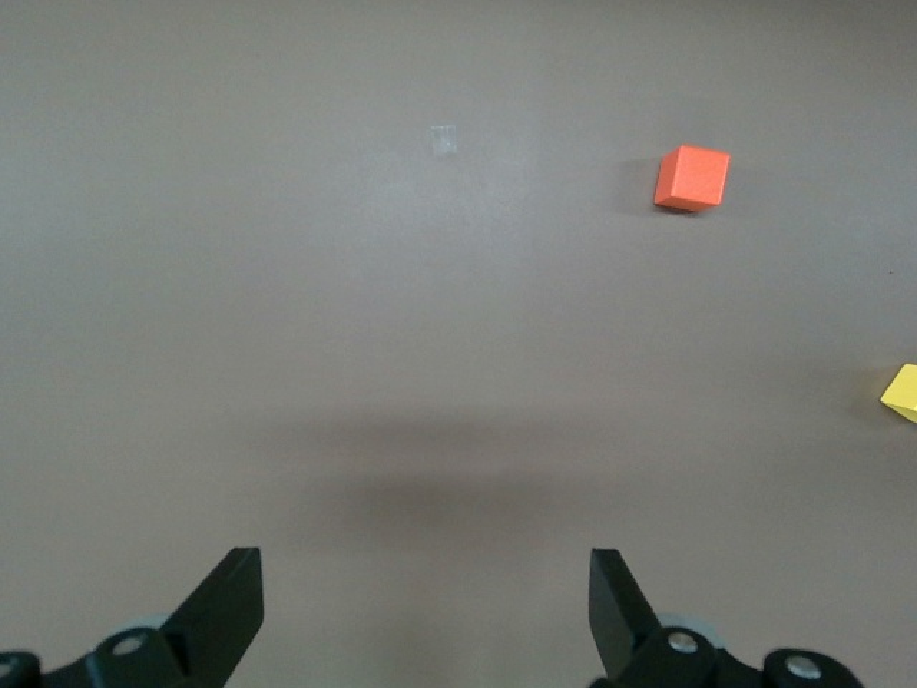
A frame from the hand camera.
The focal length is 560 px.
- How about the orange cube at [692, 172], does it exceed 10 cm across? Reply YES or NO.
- NO
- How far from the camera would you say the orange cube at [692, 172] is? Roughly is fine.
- 52 cm
